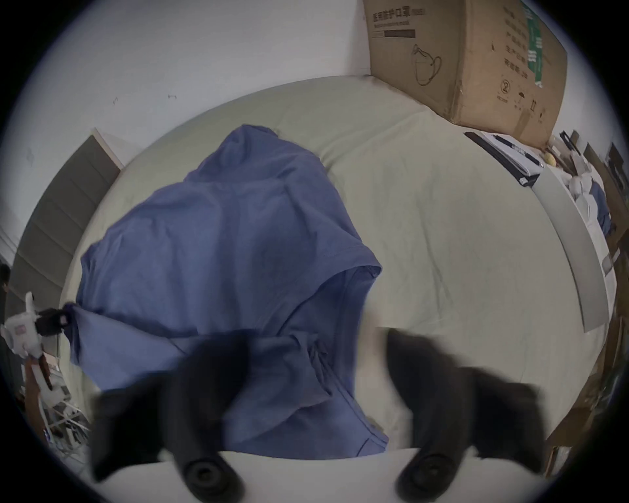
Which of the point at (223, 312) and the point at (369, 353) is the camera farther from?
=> point at (223, 312)
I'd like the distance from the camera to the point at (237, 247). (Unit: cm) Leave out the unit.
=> 16.1
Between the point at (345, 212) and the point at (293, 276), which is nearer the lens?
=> point at (293, 276)
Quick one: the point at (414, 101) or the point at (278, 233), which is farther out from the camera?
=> point at (414, 101)
